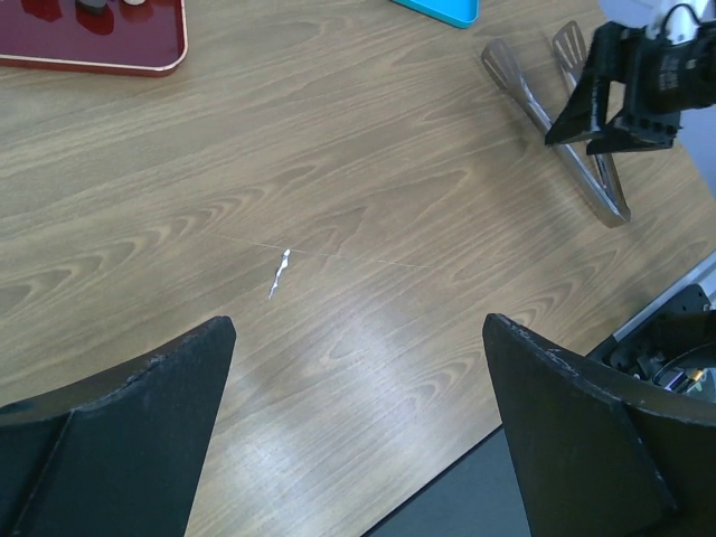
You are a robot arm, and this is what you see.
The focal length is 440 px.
### Horizontally, is the gripper to the left or right of the small white scrap near <284, 260> in the frame? Format: JSON
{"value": "right"}

### Which horizontal direction in the frame leads the small white scrap near <284, 260> to the red tray near <48, 34>? Format: JSON
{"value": "left"}

### In this photo, which way must the small white scrap near <284, 260> travel vertically to reach the red tray near <48, 34>: up or down? Format: JSON
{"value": "up"}

